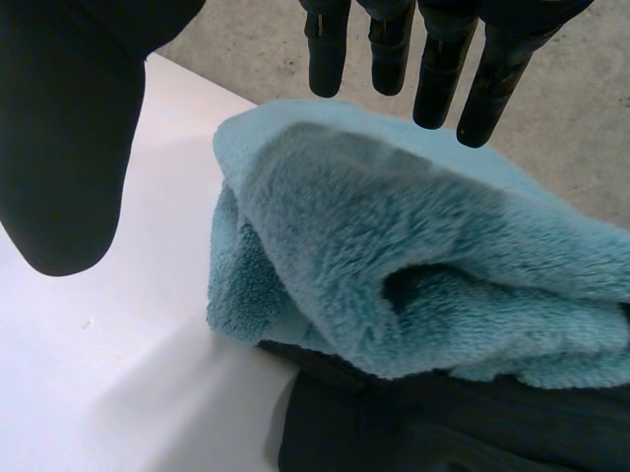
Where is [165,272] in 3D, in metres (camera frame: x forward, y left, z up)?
(0.212, 0.080, -0.022)

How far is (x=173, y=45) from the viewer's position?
619 mm

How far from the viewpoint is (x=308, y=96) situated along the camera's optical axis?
57.5 cm

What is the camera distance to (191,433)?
0.15 m

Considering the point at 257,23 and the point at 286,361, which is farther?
the point at 257,23

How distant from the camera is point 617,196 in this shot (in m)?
0.49

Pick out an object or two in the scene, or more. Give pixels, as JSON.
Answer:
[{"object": "dark cloth", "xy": [394, 424]}]

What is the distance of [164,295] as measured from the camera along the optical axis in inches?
7.84

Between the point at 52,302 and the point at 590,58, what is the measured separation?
569 millimetres

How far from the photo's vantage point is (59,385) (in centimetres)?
14.2

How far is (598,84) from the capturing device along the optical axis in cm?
45.2

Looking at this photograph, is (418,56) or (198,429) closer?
(198,429)

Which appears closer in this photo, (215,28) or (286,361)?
(286,361)

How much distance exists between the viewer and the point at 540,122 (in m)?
0.49

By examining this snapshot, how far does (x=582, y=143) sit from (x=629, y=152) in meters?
0.05

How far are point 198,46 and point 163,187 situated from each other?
0.42 m

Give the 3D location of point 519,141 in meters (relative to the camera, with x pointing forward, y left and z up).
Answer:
(0.502, -0.271, 0.120)

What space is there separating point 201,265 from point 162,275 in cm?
2.5
